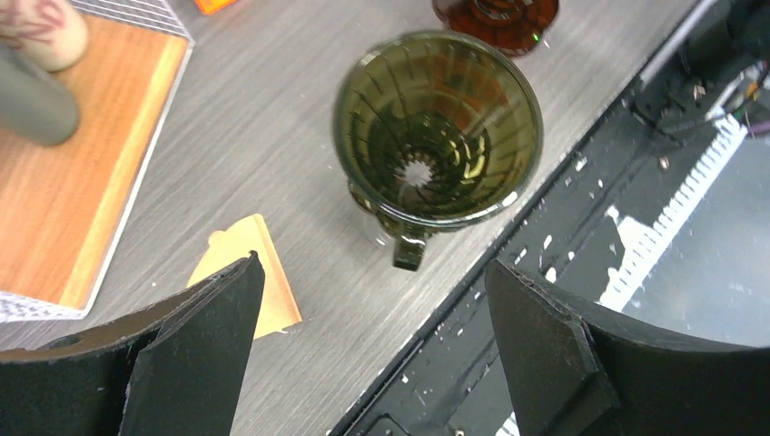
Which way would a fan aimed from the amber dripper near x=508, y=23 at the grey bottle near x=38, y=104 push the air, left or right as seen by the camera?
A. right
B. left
B
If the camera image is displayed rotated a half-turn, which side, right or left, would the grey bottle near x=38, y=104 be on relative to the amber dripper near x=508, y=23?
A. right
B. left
A
